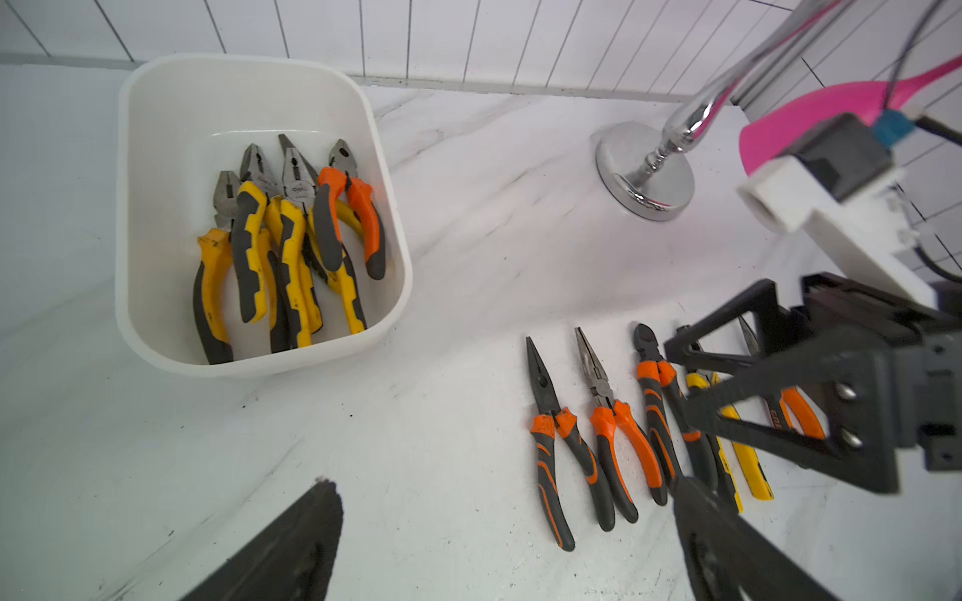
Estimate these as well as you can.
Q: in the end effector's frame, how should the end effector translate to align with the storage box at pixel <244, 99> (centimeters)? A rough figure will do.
left: 22, then up: 10

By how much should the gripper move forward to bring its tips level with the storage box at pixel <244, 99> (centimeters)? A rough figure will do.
28

